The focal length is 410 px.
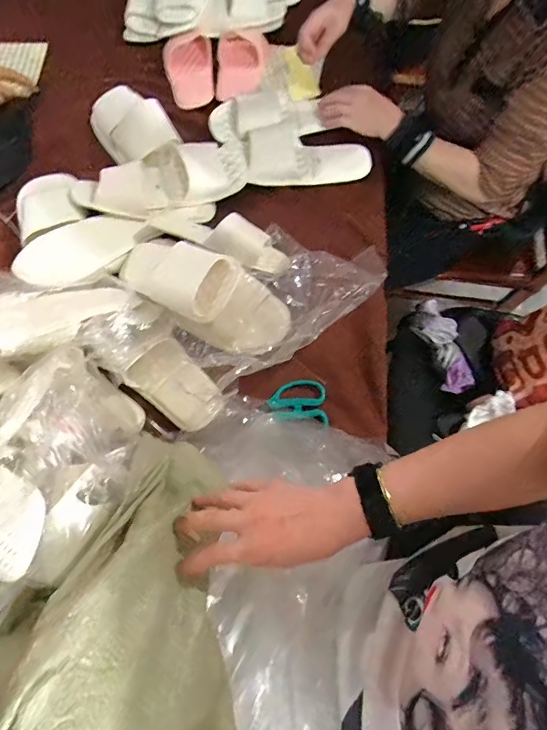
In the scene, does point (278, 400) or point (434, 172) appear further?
point (434, 172)

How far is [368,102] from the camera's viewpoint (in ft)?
2.573

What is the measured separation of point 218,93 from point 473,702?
1.002 metres

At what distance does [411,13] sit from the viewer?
1173 millimetres

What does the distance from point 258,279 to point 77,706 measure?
1.618 feet

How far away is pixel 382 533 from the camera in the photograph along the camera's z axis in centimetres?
37.8

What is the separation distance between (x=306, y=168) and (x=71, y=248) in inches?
16.87

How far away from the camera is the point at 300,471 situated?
515 millimetres

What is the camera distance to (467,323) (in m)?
0.938

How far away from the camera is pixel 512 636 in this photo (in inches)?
8.88

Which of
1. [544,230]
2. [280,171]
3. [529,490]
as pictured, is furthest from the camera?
[544,230]

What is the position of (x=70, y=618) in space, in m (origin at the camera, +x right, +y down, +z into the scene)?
(-0.147, 0.183, 0.296)

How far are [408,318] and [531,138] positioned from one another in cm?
41.2

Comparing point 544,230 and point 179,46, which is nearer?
point 179,46

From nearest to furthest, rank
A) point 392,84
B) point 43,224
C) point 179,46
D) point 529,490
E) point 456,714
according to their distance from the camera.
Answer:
point 456,714 → point 529,490 → point 43,224 → point 179,46 → point 392,84

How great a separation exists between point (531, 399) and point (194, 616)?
2.544 ft

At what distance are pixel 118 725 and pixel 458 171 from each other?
3.015 ft

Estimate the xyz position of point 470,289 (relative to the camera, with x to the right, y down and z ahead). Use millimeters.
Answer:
(581, -221, 1210)

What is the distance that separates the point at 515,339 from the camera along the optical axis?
88.0 cm

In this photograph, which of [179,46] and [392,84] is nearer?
[179,46]

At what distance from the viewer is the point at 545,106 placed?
615 mm

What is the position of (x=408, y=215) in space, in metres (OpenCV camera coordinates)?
(0.343, -0.381, 1.044)

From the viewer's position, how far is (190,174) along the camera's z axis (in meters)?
0.696
